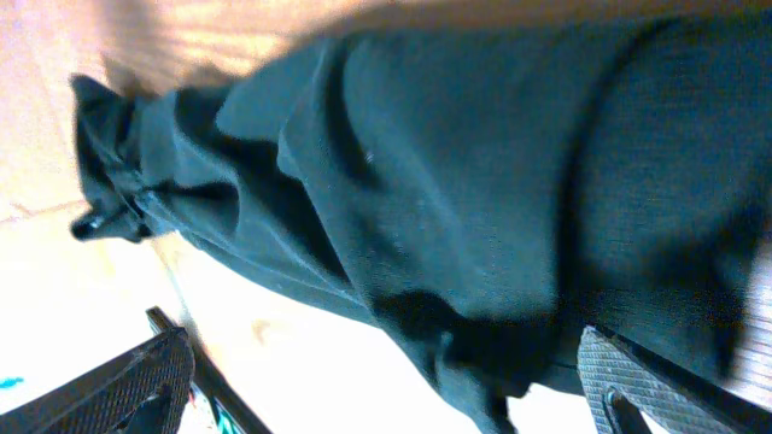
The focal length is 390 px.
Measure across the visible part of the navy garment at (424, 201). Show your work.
Actual size ~ 11.8 cm
Endpoints: (417, 31), (433, 386)
Size in the image = sqrt((433 - 417)**2 + (386 - 31)**2) = 355 px
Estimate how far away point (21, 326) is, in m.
0.860
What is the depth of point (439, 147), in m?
0.111
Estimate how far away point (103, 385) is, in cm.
6.8
